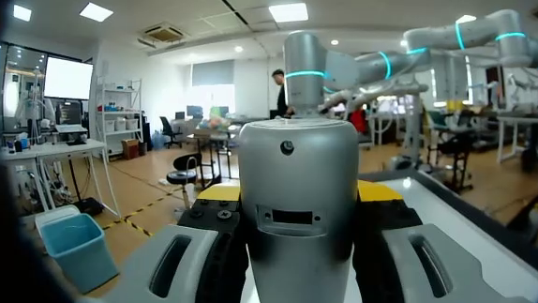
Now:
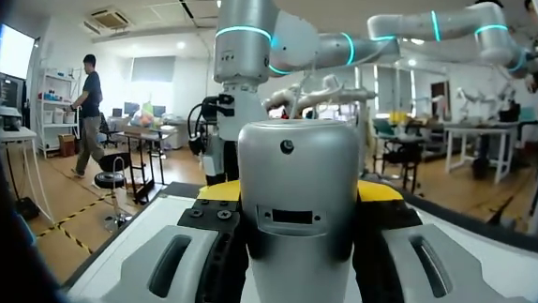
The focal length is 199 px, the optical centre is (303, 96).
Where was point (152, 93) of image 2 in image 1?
[213, 94]
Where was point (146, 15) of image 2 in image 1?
[200, 26]
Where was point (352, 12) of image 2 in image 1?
[400, 4]
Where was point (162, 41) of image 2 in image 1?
[220, 48]
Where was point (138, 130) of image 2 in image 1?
[207, 132]
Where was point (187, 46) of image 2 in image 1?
[245, 49]
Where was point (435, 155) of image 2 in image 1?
[488, 144]
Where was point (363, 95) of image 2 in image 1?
[415, 88]
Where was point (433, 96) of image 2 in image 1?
[488, 82]
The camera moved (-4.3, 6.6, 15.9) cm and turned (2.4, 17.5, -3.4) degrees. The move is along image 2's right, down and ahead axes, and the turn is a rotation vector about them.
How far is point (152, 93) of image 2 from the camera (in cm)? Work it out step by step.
Match in image 1: (213, 94)
Lens distortion: too large to triangulate
Estimated depth ≈ 374.8 cm
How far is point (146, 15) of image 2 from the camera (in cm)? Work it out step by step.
Match in image 1: (200, 26)
Lens distortion: too large to triangulate
Estimated depth ≈ 248.4 cm
